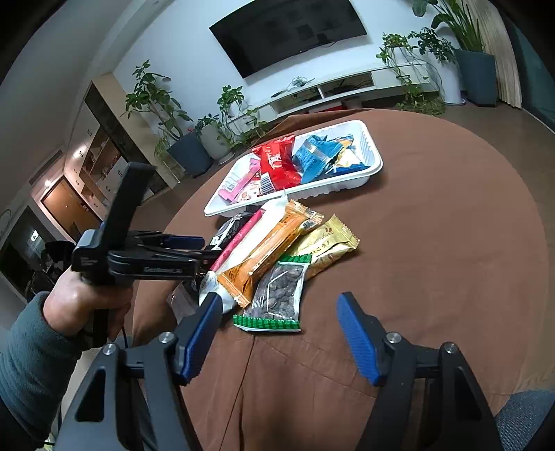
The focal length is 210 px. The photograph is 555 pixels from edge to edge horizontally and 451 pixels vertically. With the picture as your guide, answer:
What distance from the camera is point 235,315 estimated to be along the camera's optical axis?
0.602ft

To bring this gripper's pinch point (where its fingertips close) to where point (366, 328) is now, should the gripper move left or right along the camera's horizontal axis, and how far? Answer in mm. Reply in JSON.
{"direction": "right", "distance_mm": 37}

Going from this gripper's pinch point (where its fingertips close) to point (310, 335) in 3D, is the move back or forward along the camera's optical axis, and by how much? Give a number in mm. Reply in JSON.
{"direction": "forward", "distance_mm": 23}

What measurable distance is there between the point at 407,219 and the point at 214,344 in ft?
0.736

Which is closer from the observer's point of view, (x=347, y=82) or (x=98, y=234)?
(x=98, y=234)

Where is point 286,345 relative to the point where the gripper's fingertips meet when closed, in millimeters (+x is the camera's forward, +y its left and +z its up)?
(26, -5, -47)

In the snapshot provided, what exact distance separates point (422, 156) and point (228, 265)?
0.933 feet

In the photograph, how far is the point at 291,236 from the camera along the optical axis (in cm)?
19.7

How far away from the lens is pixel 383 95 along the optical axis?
1449 millimetres

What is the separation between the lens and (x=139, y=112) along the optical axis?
2124 millimetres

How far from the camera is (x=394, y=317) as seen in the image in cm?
12.9

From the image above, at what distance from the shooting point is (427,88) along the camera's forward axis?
1.126 m

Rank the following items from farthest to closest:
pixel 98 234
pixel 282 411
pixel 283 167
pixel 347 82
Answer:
pixel 347 82, pixel 283 167, pixel 98 234, pixel 282 411

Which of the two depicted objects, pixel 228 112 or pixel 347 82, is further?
pixel 228 112

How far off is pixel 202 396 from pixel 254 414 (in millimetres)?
58

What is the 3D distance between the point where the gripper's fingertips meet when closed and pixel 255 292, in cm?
6.5

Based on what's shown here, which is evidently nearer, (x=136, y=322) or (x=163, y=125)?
(x=136, y=322)

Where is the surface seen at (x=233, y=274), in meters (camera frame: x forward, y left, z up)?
(0.195, 0.042, -0.032)

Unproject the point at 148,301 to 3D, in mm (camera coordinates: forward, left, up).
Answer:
(293, 213, -101)

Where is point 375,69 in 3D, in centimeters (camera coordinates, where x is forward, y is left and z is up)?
(117.4, -78.9, 139.0)

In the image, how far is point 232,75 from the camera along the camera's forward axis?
167.6 centimetres

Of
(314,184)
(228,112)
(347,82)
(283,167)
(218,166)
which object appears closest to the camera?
(314,184)

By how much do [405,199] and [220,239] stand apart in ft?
0.703

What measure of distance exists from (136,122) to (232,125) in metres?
1.606

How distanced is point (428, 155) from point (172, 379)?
33.7 cm

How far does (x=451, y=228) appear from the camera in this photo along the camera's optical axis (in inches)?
5.73

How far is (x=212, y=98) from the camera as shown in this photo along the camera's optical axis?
6.182 feet
